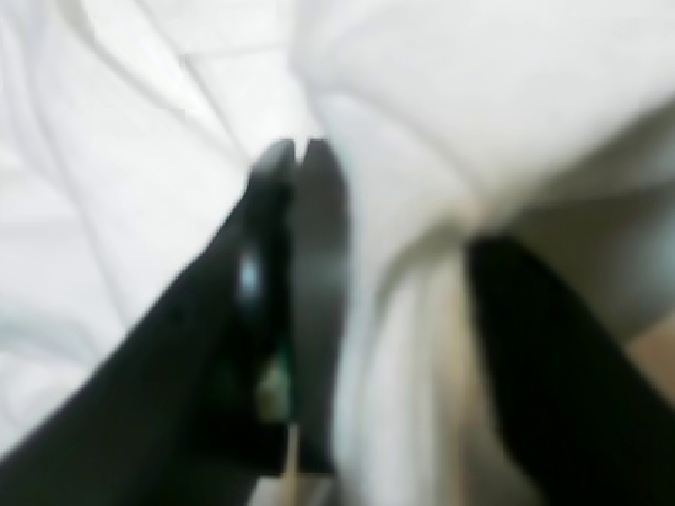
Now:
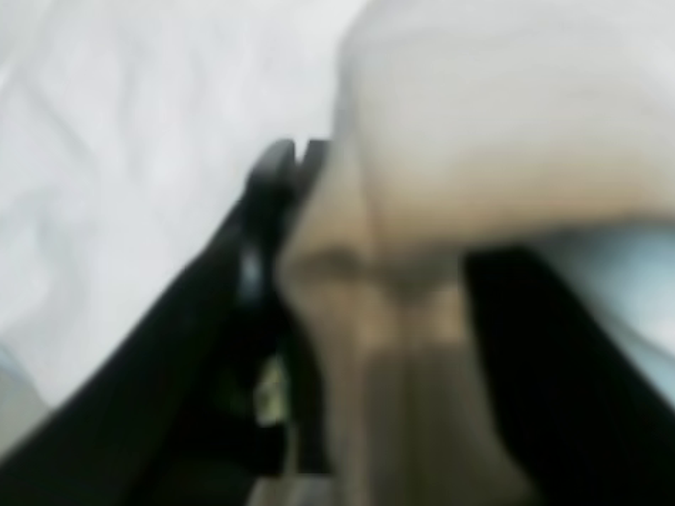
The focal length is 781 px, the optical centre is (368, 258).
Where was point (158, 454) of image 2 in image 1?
on the gripper
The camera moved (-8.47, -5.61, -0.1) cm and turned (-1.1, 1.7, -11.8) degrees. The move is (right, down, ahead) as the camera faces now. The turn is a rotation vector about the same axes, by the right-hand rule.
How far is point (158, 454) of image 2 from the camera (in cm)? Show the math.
Same point in image 1: it moves with the camera, so can't triangulate
Depth: about 6.5 cm
